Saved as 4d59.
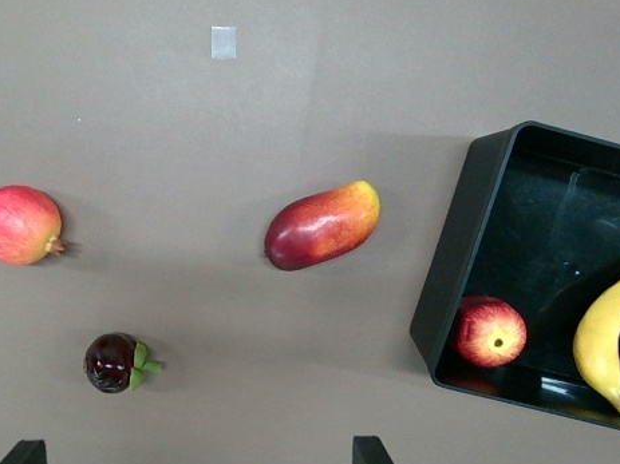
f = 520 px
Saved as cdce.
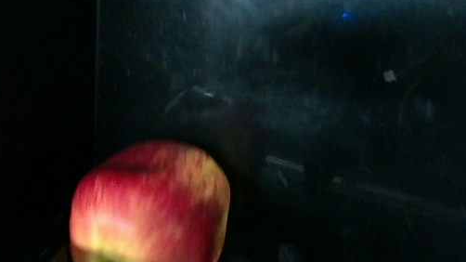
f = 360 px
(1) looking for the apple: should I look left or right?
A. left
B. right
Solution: A
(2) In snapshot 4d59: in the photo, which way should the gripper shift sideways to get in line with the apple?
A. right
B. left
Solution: A
